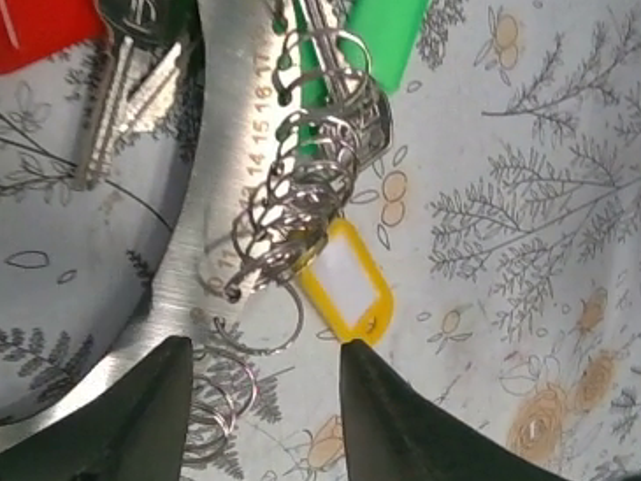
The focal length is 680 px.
**The point at [208, 95] to the point at [0, 18], how far?
A) 8.6cm
B) 4.7cm**
B)

**please estimate depth for the point at [403, 330]
A) 39.5cm
B) 21.7cm
C) 11.9cm**
B)

**Please determine how far apart the point at [562, 346] and the point at [215, 432] are.
A) 11.1cm
B) 23.7cm
C) 34.7cm
D) 16.2cm**
D)

**How distant is the point at [424, 79] from the point at [403, 330]?
A) 7.7cm
B) 36.3cm
C) 16.7cm**
A)

**For this image, determine the depth of the point at [215, 432].
A) 38.0cm
B) 80.2cm
C) 18.0cm**
C)

**How much depth separates the point at [208, 95] from the point at [562, 346]?
A) 9.3cm
B) 13.1cm
C) 6.6cm
D) 4.6cm**
B)

**Please verify whether the lens is less than 6cm from the point at [0, 18].
A) Yes
B) No**
B)

